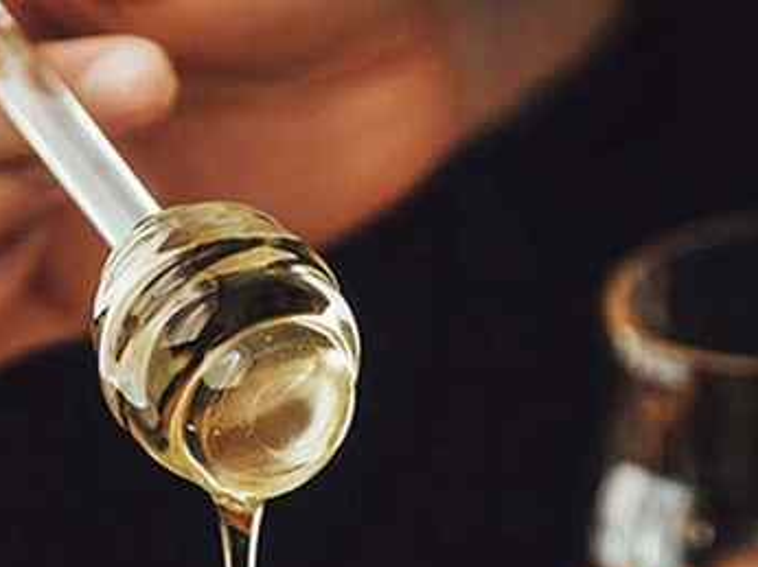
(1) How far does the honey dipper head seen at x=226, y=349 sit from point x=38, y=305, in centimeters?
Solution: 21.9 cm
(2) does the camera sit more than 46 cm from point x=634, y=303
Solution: Yes
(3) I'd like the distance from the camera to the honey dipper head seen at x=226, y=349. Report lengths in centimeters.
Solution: Close to 58.9 cm.
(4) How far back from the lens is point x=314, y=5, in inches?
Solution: 30.1 in.
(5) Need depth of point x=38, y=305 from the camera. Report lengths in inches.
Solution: The depth is 31.6 in.
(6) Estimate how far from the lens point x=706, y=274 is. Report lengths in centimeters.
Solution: The camera is 82.4 cm from point x=706, y=274.
